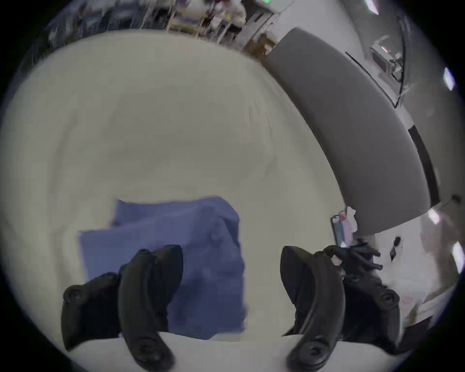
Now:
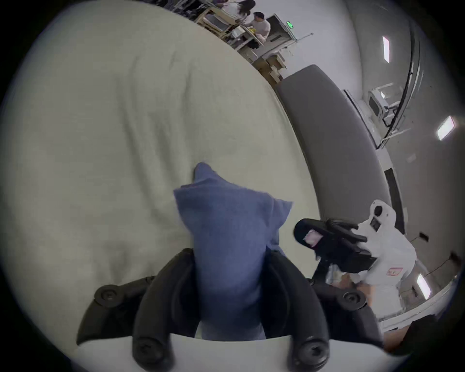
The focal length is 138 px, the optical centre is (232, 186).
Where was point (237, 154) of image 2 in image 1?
[180, 156]
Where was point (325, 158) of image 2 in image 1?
[337, 126]
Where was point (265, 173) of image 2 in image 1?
[231, 167]
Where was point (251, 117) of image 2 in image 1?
[213, 104]
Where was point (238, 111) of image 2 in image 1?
[190, 104]
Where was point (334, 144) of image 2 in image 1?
[343, 107]
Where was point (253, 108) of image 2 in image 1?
[218, 93]
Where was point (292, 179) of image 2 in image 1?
[289, 162]
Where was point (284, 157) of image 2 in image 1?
[273, 137]
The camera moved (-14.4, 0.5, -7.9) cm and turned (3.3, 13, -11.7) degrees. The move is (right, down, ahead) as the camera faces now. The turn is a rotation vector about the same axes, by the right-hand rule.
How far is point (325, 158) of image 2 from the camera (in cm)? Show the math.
Same point in image 1: (337, 126)
Lens distortion: too large to triangulate
Depth ≈ 75.4 cm
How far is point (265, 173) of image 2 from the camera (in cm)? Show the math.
Same point in image 1: (231, 167)
Lens distortion: small
With the camera's turn undone = (231, 167) rotated by (-3.3, -13, 11.7) degrees = (203, 172)
Disparity in x = 203 − 265 = -62 px
Pixels from centre = 203 − 232 = -29 px
Depth = (focal length × move right − pixels from centre × move ahead) ÷ disparity = (138 × (-14.4) − (-29) × (-7.9)) ÷ (-62) = (-1987.2 − 229.1) ÷ (-62) = -2216.3 ÷ (-62) = 35.7 cm
